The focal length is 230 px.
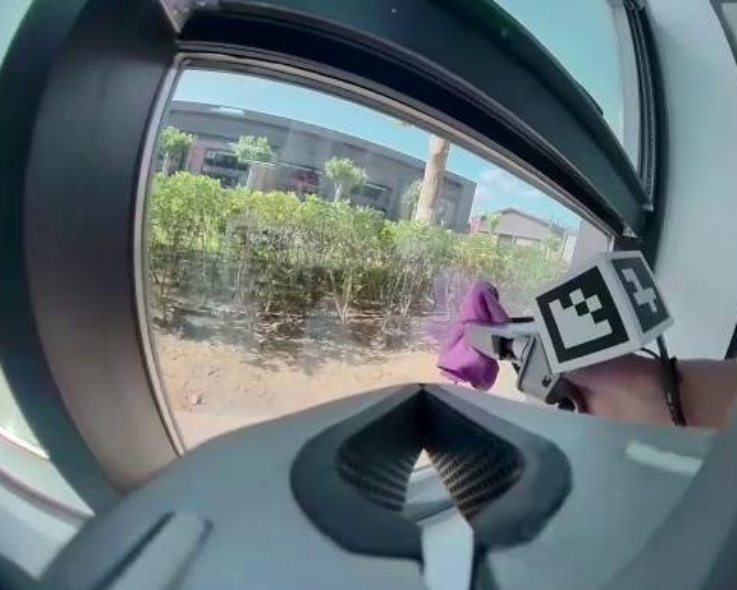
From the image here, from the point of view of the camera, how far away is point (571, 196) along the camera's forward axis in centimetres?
28.1

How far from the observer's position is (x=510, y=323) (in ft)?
0.712

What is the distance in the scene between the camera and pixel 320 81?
0.170m

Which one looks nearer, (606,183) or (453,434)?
(453,434)

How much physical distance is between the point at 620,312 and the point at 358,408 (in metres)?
0.149

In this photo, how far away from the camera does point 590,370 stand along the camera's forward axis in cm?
11.2

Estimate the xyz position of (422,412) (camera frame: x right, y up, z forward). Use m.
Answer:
(0.024, -0.056, 0.102)

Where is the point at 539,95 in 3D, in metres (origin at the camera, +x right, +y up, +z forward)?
(0.172, 0.213, 0.145)

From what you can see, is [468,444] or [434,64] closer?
[468,444]

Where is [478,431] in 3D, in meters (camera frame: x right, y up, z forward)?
(0.035, -0.048, 0.068)

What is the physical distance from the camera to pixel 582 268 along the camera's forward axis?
4.21 inches

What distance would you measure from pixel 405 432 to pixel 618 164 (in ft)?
1.630

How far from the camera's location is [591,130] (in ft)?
0.558

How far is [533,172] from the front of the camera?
9.78 inches

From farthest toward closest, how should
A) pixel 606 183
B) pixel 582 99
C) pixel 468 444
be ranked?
pixel 606 183
pixel 582 99
pixel 468 444

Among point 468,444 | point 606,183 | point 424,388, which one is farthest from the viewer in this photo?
point 606,183

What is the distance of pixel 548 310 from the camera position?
5.11 inches

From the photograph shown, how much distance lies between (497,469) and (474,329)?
0.195 metres

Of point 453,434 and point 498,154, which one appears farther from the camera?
point 498,154

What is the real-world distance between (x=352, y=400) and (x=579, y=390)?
0.172m

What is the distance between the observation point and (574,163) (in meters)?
0.190

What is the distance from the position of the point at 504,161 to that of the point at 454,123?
0.344ft

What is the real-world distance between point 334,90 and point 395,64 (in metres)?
0.066
